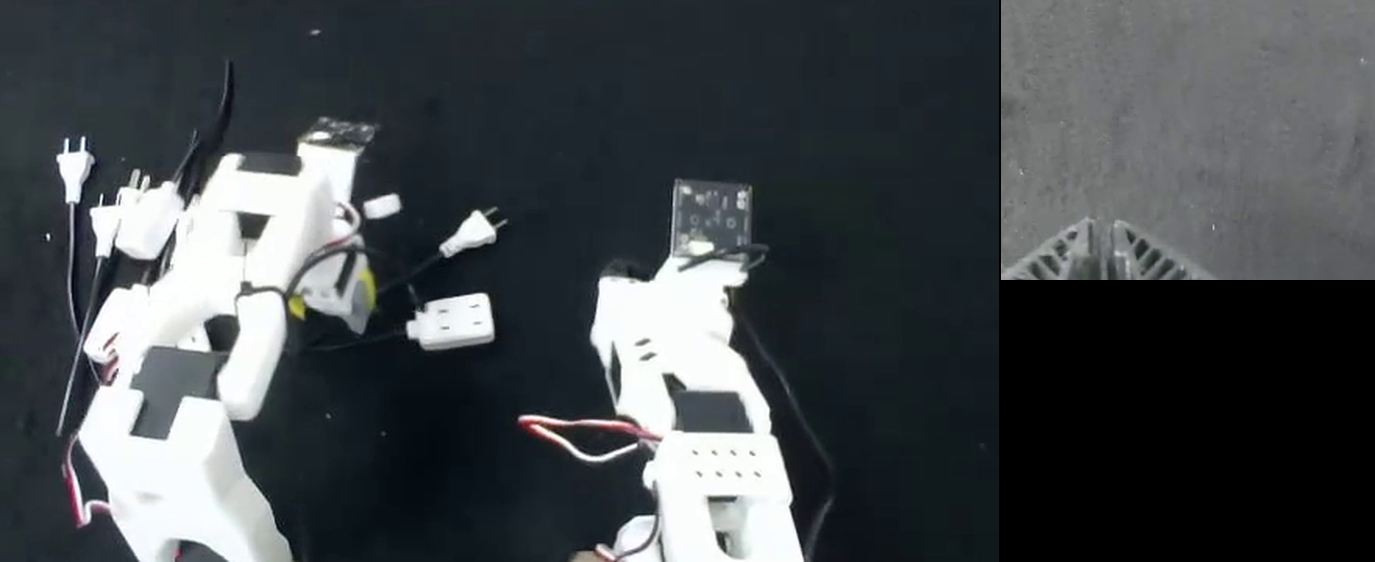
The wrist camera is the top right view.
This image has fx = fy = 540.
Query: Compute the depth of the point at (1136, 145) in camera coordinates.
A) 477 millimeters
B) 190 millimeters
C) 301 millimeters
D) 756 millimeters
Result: B
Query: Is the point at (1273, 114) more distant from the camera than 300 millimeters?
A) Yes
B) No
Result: B
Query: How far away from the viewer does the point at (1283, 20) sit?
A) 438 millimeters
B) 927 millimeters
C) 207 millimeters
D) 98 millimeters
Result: C
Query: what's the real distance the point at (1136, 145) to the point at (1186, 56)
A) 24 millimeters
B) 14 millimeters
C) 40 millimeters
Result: C
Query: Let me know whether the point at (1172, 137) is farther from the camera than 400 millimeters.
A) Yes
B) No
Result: B
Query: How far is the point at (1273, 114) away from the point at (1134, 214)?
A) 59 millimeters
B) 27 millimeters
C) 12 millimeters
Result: A
